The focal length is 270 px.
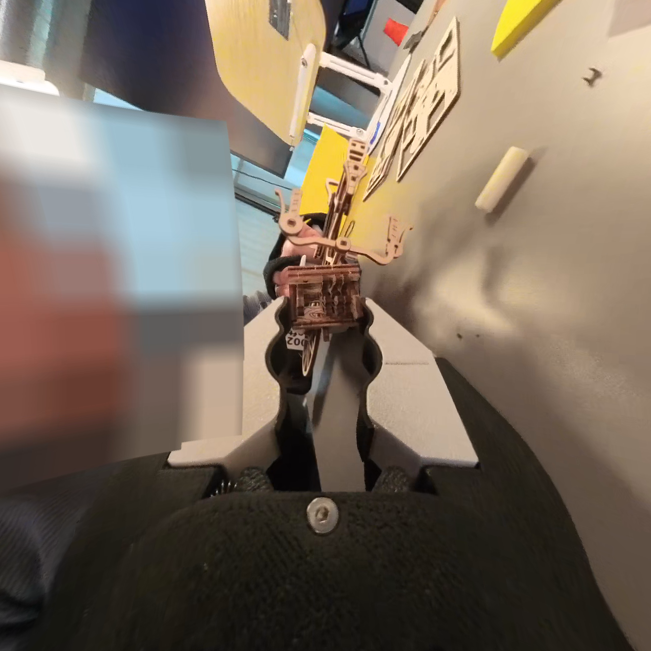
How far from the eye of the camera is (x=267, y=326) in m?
0.110

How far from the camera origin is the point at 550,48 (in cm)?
14.0

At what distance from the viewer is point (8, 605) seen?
212 mm

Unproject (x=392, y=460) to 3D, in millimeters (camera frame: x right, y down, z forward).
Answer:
(17, 34, 69)

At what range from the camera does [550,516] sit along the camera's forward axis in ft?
0.175

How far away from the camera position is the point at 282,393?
0.080 meters

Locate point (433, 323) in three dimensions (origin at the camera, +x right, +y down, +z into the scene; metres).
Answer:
(0.061, -0.001, 0.154)

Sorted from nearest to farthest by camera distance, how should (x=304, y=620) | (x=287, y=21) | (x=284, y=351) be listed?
1. (x=304, y=620)
2. (x=284, y=351)
3. (x=287, y=21)

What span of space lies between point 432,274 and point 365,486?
135 millimetres

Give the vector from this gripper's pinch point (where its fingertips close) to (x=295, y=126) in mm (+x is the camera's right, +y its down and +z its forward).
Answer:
(-65, -426, 452)

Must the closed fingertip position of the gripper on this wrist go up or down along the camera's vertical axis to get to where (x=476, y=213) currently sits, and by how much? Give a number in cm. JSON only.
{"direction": "up", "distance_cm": 4.8}

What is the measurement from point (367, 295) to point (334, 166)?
1.263ft

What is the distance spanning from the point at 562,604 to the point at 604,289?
81 millimetres

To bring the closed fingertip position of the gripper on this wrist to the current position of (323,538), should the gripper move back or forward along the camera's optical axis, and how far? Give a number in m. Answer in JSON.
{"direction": "back", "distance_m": 0.106}

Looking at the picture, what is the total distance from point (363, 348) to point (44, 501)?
1.111ft

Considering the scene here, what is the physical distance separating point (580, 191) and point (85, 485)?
0.407m

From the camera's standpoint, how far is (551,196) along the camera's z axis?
0.109 m

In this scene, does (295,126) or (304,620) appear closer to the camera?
(304,620)

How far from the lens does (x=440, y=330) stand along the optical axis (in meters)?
0.146

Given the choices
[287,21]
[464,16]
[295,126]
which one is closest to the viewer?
[464,16]

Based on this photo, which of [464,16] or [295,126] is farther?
[295,126]

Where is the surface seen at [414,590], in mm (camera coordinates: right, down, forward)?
(13, 40, 41)

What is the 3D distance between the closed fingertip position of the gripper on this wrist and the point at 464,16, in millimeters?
365

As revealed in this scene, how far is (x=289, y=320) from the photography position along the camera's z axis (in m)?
0.132

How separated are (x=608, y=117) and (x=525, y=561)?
14.2 cm

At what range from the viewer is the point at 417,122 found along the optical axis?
0.301 m

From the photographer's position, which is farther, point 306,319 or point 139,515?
point 306,319
